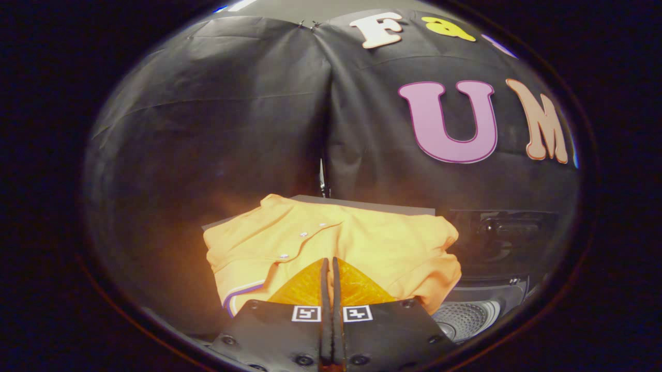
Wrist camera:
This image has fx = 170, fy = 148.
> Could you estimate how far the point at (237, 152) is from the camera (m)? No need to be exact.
0.42 m
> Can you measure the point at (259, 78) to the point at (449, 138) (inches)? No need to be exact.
25 in
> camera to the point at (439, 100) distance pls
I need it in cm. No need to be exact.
34 cm
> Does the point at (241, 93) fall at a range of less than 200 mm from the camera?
nope
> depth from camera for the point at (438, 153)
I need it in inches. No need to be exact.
17 in
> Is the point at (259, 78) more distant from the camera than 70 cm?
nope
